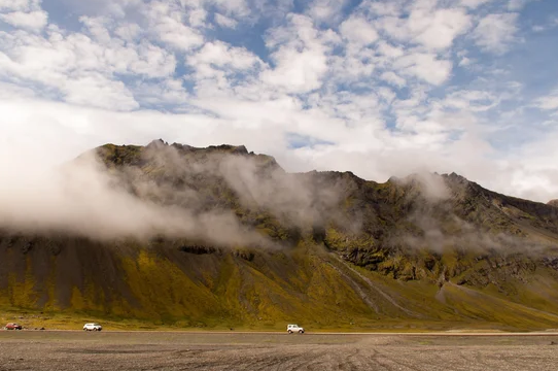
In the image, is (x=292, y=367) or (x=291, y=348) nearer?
(x=292, y=367)

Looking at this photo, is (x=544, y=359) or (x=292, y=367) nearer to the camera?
(x=292, y=367)

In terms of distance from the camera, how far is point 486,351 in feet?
178

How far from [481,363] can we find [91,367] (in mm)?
37897

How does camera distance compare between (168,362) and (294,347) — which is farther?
(294,347)

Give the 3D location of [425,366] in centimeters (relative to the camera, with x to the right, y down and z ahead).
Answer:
(1403, 1740, 3980)

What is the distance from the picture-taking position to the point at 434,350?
186ft

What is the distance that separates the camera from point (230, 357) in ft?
154

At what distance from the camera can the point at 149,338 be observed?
249ft

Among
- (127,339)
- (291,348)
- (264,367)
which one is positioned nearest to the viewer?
(264,367)

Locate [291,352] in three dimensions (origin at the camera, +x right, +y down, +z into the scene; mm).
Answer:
(1627, 21666, 53031)

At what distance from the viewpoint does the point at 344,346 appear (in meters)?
65.7

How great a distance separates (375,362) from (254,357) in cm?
1337

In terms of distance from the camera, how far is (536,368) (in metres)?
38.8

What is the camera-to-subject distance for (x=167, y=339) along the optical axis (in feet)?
246

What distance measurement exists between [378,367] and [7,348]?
46440 mm

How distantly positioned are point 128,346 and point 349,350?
103 feet

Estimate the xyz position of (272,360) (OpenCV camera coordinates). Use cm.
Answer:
(-75, 1908, 4472)

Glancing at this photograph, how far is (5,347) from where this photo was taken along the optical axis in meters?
53.5

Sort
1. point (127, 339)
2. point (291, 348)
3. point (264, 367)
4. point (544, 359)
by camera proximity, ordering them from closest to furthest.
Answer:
1. point (264, 367)
2. point (544, 359)
3. point (291, 348)
4. point (127, 339)

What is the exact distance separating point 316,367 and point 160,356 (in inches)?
743

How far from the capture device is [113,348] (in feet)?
180

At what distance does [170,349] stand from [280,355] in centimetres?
1525
